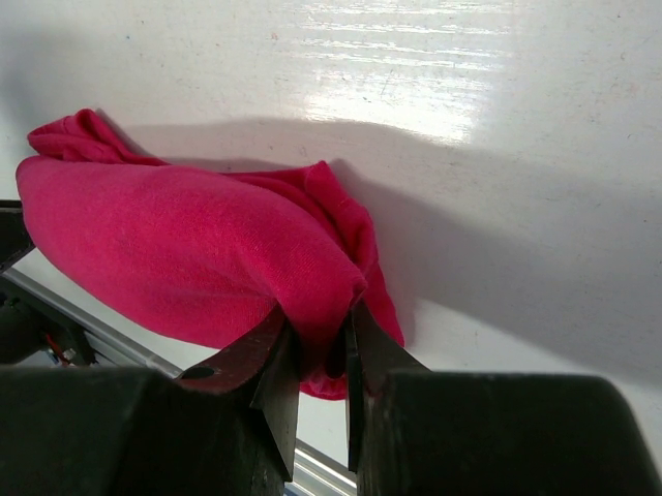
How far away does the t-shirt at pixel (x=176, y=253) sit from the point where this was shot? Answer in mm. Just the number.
144
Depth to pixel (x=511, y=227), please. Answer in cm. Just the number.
12.6
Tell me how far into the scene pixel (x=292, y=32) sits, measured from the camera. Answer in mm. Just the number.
135
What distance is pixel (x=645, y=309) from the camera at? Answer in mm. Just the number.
115
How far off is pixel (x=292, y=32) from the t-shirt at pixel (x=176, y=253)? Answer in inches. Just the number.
3.4
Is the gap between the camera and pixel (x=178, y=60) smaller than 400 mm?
yes
